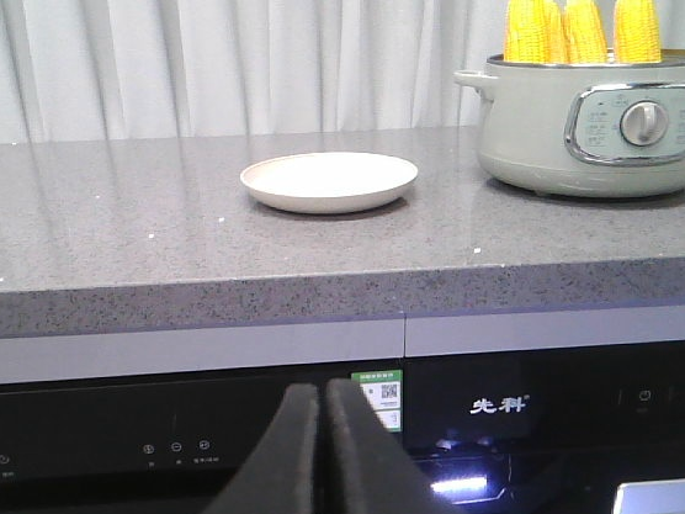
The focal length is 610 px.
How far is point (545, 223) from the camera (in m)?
0.574
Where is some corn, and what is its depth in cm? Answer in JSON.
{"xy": [636, 24], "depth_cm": 67.7}
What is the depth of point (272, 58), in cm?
101.0
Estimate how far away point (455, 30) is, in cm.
102.4
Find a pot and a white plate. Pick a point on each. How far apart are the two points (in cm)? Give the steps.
Pot: at (587, 130), depth ≈ 57.2 cm
White plate: at (318, 181), depth ≈ 71.8 cm
Difference in the image plane ≈ 25.2 cm
Depth difference = 71.8 - 57.2 = 14.6 cm
Straight-line distance = √(difference in the image plane² + depth difference²) = √(25.2² + 14.6²) = 29.1 cm
